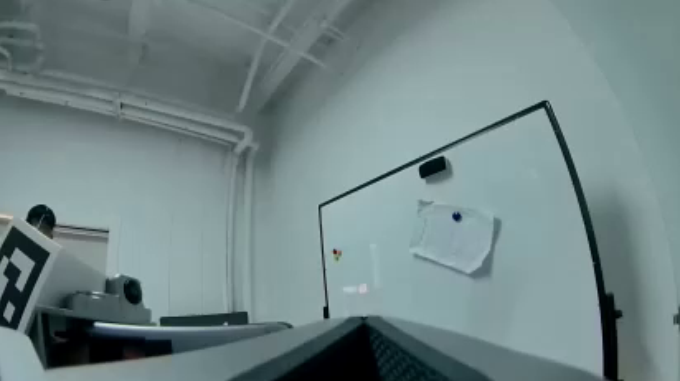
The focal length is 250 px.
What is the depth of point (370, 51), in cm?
176.3
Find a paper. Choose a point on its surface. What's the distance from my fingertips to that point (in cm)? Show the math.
Where the fingertips would meet: at (345, 316), depth ≈ 10.7 cm
Paper: at (454, 238), depth ≈ 80.6 cm
Forward = object depth - fingertip depth = 80.6 - 10.7 = 69.9 cm
Right of the fingertips ≈ 32.3 cm
Down from the fingertips ≈ 7.9 cm
Straight-line distance = sqrt(forward^2 + right^2 + down^2) = sqrt(69.9^2 + 32.3^2 + 7.9^2) = 77.4 cm
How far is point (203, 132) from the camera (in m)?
2.218
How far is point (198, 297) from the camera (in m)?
1.928
